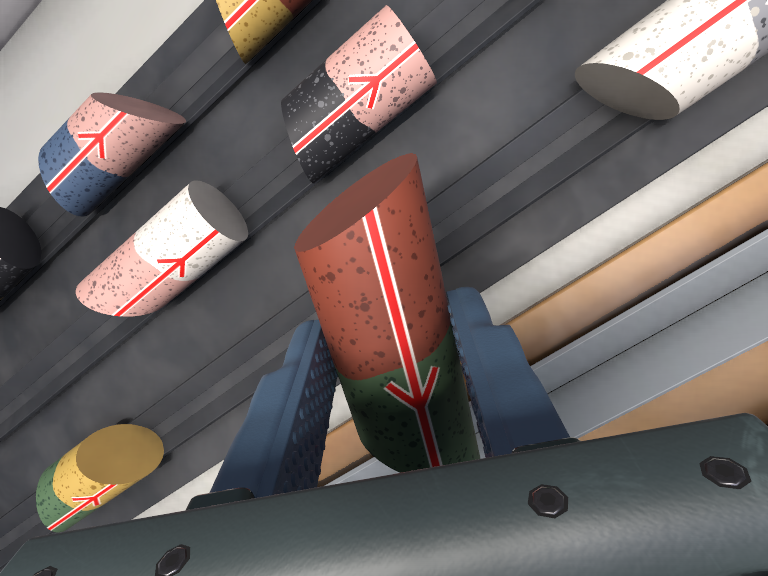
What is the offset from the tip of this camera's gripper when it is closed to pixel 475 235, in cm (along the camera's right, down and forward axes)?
(4.6, -4.2, 7.6)

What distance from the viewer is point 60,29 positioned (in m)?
0.300

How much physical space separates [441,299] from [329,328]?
35mm

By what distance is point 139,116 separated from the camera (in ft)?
0.792

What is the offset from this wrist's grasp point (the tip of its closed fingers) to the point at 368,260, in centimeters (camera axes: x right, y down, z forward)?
(-0.6, -2.2, -3.7)

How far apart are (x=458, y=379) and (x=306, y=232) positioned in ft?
0.225

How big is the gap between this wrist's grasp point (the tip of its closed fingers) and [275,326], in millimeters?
131

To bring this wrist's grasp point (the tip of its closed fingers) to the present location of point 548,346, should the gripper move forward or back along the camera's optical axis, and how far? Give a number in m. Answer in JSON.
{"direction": "forward", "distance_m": 0.068}

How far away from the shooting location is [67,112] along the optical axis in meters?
0.303

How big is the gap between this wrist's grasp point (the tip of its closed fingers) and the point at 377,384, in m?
0.026

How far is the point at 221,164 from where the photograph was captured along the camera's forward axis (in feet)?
0.886

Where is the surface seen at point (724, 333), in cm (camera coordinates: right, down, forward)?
(14.7, 2.0, 18.9)

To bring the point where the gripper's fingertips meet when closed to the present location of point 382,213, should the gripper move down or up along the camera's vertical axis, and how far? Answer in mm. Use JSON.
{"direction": "up", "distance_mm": 33}

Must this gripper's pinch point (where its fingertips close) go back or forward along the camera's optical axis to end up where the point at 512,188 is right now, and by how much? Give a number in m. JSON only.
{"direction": "forward", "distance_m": 0.075}

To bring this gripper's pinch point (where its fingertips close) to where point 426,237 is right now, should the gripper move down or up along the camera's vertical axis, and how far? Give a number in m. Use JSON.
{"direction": "up", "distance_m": 0.029}

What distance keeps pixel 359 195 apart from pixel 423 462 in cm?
8.8

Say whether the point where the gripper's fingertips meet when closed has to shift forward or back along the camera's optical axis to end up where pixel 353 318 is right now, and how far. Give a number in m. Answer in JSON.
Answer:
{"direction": "back", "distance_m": 0.029}

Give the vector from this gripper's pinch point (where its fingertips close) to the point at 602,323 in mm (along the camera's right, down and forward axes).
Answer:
(104, 3, 61)

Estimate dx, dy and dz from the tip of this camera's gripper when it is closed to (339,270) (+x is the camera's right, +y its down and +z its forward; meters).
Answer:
(-0.014, -0.019, -0.035)

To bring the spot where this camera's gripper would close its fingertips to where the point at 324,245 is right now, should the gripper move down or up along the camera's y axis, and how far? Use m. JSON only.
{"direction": "up", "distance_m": 0.026}
